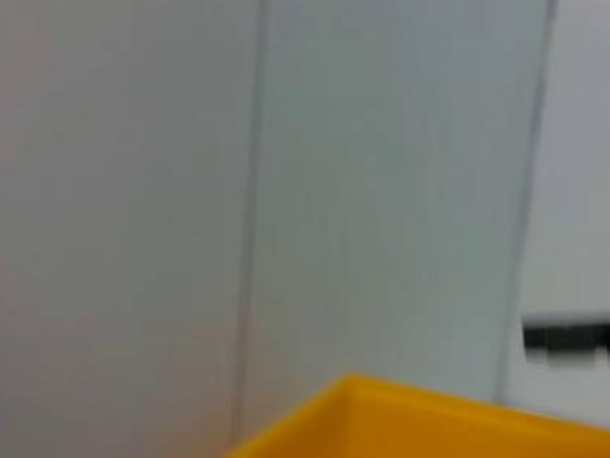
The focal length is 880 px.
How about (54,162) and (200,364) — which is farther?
(200,364)

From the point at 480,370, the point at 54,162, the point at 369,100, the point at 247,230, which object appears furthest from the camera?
the point at 480,370

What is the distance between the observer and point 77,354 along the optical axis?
37.6 cm

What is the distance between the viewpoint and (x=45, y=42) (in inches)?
13.69

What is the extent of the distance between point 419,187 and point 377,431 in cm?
19.3

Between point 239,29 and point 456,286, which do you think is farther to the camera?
point 456,286

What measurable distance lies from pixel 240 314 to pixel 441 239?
0.248 m

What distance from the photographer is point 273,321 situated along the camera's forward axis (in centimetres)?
49.9

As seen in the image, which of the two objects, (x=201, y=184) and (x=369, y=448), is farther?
(x=369, y=448)

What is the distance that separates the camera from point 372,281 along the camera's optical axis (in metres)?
0.590

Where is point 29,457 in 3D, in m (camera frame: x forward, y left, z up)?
(0.363, 0.115, -0.095)

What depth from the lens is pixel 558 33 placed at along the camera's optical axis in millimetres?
783

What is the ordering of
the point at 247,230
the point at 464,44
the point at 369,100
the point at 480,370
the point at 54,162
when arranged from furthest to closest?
the point at 480,370, the point at 464,44, the point at 369,100, the point at 247,230, the point at 54,162

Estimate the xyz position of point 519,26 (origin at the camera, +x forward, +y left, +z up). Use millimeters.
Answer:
(732, -174, 165)

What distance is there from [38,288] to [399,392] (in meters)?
0.231

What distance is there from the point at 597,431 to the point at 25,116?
12.74 inches

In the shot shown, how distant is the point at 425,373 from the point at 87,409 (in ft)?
1.182

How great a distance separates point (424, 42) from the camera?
0.597 metres

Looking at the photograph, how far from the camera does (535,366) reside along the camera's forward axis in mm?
835

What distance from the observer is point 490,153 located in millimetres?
726

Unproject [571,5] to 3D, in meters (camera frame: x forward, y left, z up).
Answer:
(0.775, -0.228, 0.192)

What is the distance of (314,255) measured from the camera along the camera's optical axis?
52.2cm

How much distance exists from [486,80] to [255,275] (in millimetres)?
311
